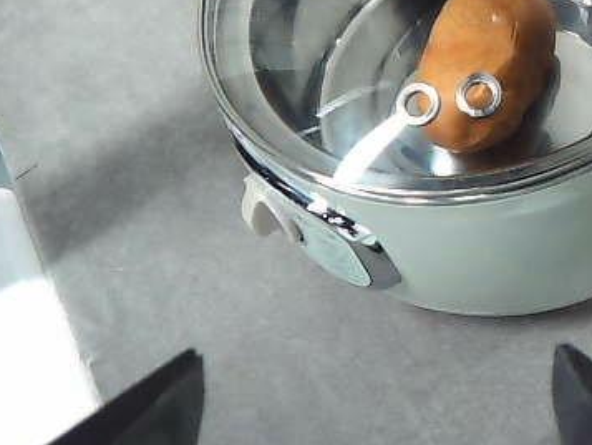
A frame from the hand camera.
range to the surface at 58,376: 0.461 meters
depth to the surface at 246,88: 0.336 meters
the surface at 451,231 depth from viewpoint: 0.279 meters
